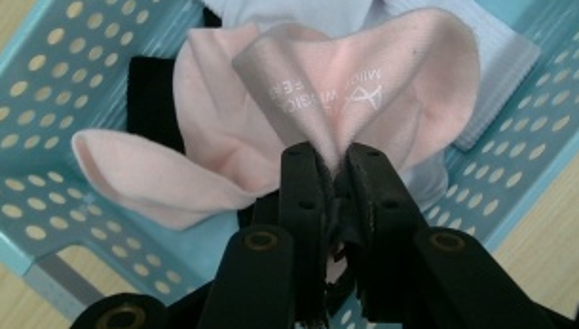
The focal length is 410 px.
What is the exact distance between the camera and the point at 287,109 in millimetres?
123

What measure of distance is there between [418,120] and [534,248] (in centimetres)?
15.6

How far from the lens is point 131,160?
0.697ft

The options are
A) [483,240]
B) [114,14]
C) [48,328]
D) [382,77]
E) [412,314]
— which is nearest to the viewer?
[412,314]

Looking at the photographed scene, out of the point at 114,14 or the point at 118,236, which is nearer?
the point at 114,14

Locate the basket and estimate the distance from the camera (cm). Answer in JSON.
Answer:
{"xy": [6, 128], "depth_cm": 20.2}

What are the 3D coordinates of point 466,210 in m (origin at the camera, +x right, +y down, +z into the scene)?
(0.083, 0.021, 0.192)

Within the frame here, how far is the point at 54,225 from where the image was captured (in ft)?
0.674

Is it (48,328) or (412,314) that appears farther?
(48,328)

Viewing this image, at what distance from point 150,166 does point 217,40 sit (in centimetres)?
7.2

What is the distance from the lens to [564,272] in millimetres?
242

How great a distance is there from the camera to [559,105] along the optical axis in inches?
7.14

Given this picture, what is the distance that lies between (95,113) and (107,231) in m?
0.074

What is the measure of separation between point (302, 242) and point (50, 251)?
6.28 inches

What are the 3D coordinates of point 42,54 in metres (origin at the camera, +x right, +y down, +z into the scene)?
(-0.113, -0.051, 0.188)

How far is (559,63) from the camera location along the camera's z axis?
0.210 metres

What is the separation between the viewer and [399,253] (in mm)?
79

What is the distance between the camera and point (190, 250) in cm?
25.7
